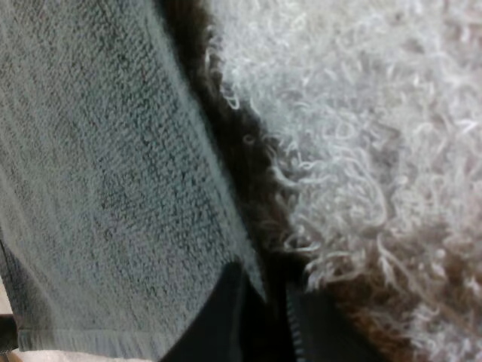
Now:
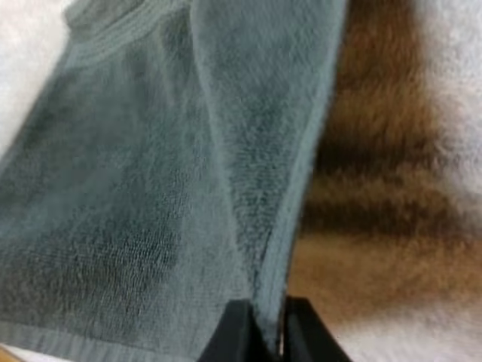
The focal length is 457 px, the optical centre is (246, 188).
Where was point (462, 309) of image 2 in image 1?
out of view
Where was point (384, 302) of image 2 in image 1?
out of view
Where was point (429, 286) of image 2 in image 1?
out of view
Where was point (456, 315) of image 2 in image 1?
out of view
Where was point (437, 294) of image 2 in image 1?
out of view
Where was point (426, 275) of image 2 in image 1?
out of view
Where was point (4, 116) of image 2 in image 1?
out of view
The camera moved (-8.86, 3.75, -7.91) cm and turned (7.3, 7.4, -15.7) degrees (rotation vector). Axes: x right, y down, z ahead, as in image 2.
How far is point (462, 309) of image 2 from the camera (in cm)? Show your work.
In image 1: out of view, so can't triangulate
Depth by eye: about 18.7 cm
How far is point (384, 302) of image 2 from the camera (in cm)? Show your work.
In image 1: out of view, so can't triangulate
Depth by eye: about 20.9 cm
